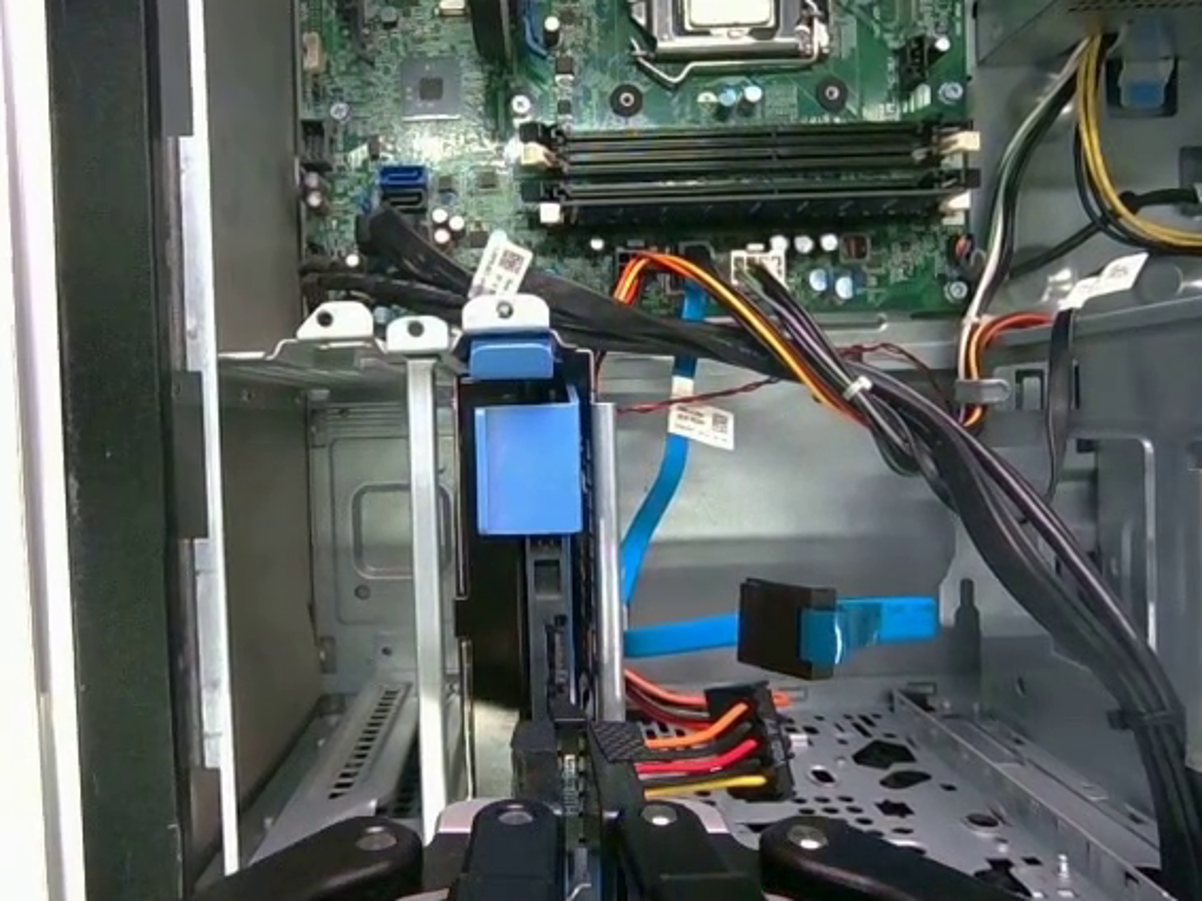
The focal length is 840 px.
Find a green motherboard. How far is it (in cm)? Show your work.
Pixel: (399, 87)
Endpoints: (299, 115), (965, 115)
Size in pixels = 965 − 299 = 666 px
True size ≈ 24.4 cm
Distance from the camera = focal length × true size / size in pixels = 840 × 24.4 / 666 = 30.8 cm
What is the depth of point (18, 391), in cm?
33.4
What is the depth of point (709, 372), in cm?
30.0
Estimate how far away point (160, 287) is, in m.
0.155
